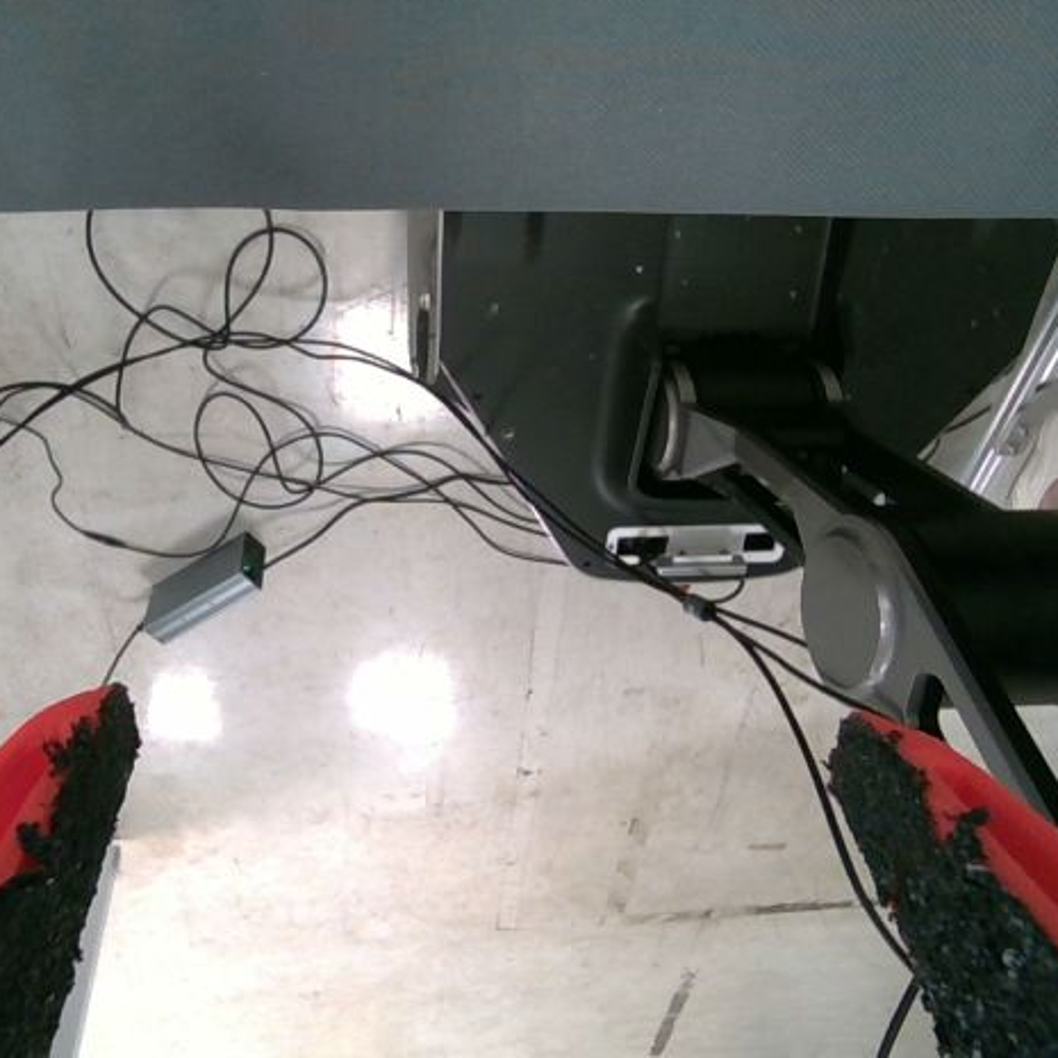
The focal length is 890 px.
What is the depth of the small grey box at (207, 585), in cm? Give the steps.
Physical size ≈ 22.2 cm
Edge pixels: (144, 622), (264, 552)
Size in the image = sqrt((264 - 144)^2 + (622 - 552)^2) = 139 px
Depth = focal length * physical size / size in the image = 890 * 22.2 / 139 = 142.1 cm
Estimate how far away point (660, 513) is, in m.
1.002
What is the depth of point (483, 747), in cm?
184.8
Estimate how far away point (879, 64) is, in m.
0.195
